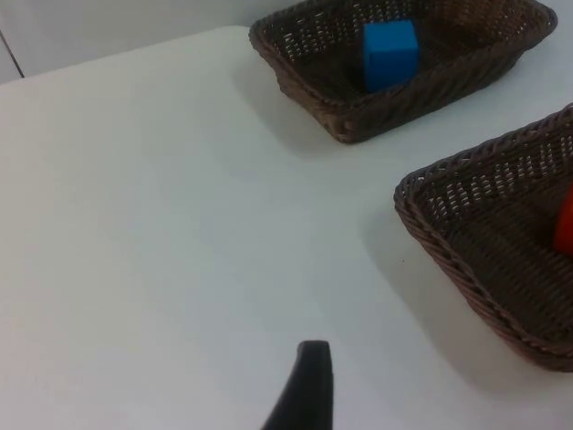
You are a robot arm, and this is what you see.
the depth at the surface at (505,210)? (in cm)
49.7 centimetres
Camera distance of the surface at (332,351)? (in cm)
43.2 centimetres
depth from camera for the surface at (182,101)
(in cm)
65.7 centimetres
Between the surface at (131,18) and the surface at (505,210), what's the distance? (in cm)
50.1 centimetres
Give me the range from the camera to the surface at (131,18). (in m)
0.707 metres
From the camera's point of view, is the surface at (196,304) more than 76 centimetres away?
no
